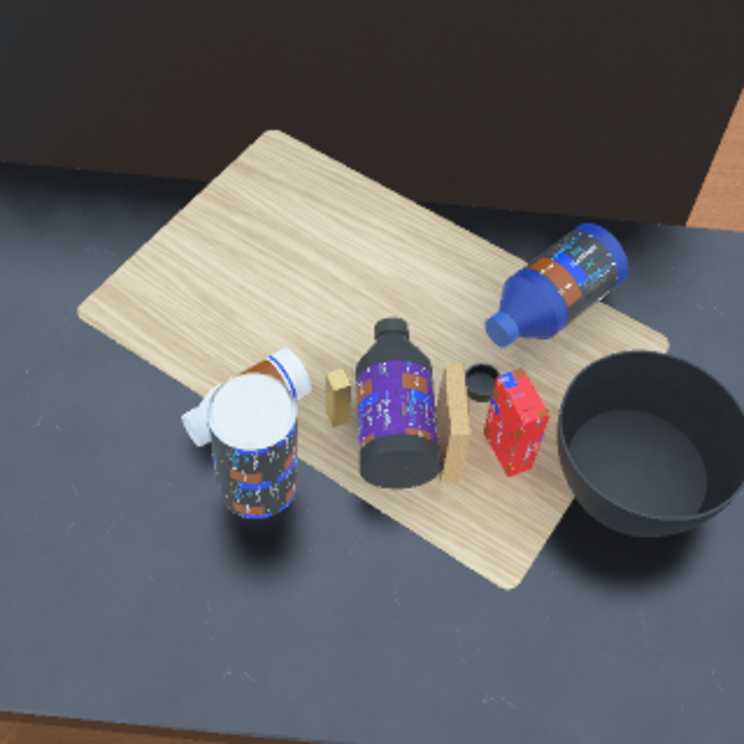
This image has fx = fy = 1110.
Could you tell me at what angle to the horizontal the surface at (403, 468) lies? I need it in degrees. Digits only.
90

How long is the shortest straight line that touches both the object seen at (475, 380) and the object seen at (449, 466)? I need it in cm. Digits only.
2.2

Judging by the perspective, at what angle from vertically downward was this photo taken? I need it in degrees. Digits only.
33

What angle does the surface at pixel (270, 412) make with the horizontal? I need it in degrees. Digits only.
0

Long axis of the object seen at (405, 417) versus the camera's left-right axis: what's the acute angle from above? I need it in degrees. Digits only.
88

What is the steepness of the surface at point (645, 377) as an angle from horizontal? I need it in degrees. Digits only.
77

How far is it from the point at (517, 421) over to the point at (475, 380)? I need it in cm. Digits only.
11.6

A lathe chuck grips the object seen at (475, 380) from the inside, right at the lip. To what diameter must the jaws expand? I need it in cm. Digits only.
2.9

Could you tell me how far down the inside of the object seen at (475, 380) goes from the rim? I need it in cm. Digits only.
1.1

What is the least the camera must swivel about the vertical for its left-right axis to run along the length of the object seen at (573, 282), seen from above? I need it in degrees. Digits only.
42

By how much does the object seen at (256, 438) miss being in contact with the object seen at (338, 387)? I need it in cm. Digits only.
4.9

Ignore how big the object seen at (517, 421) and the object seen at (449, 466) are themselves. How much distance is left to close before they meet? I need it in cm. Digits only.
2.5

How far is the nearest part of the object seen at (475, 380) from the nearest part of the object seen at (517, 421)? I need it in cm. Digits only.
2.5

